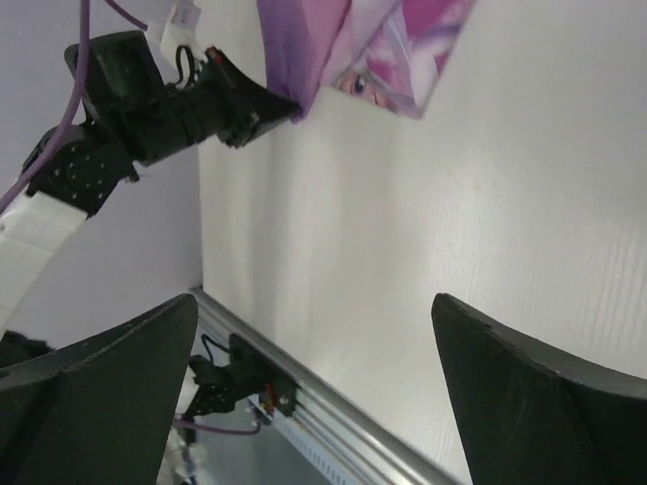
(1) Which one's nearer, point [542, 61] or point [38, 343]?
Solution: point [542, 61]
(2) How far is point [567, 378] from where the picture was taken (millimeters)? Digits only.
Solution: 74
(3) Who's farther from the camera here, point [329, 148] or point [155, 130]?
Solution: point [329, 148]
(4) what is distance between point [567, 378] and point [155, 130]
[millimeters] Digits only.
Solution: 411
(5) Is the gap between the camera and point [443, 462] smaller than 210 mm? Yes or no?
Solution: No.
